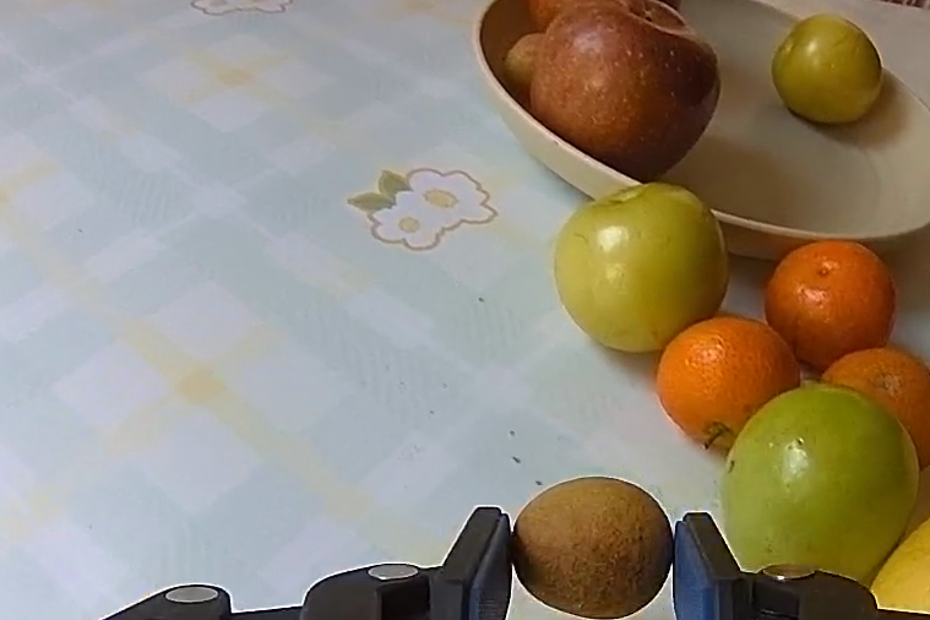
What width must the gripper clear to close on the red apple @ (627, 85) in cm? No need to be exact.

Around 6 centimeters across.

I'd like the distance from the camera to the small brown kiwi @ (593, 544). In cm, please. No need to be exact.

Looks like 14 centimeters.

